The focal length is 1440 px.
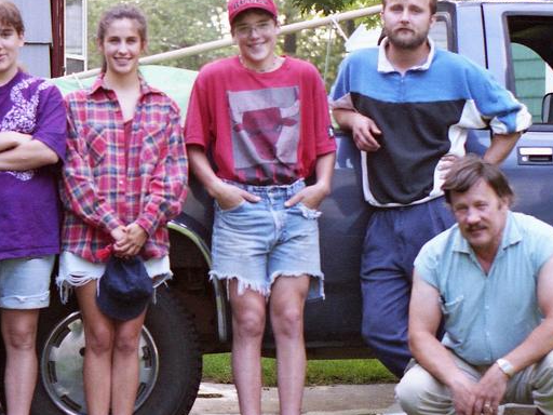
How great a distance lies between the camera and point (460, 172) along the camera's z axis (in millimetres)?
4959

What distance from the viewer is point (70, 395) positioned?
19.0 ft

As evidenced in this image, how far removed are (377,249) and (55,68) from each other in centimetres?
513

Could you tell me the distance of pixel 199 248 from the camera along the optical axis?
5.86 meters

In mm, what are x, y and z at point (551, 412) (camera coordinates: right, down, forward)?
(966, 720, 5125)

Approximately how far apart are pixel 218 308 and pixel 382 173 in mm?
881

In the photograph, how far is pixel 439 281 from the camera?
5116 mm

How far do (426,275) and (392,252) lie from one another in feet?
1.59

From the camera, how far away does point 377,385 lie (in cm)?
842

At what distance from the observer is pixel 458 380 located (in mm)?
4958

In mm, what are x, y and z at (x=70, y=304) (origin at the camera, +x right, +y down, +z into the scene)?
(-825, 388, 5739)

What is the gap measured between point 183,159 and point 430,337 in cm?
114

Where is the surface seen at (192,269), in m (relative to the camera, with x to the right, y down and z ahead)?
(-0.35, 0.26, 6.02)

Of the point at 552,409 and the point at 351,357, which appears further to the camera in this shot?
the point at 351,357

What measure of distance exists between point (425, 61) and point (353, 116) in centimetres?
35

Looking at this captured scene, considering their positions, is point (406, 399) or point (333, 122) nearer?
point (406, 399)

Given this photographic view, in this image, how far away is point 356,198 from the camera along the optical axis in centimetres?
596

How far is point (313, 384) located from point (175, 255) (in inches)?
105

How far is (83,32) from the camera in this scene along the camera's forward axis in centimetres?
1974

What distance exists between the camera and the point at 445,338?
17.2ft
